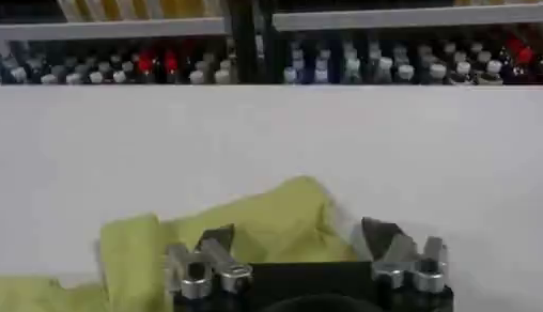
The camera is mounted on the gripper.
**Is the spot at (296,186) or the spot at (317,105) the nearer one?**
the spot at (296,186)

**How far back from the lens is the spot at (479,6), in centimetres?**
76.3 centimetres

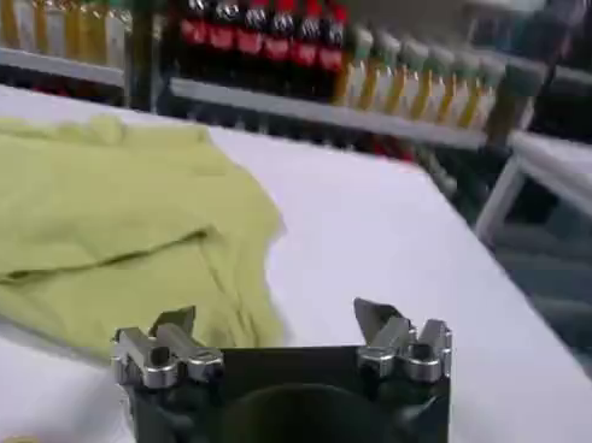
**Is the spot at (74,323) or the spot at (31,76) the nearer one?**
the spot at (74,323)

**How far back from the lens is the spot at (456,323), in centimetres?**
31.9 centimetres

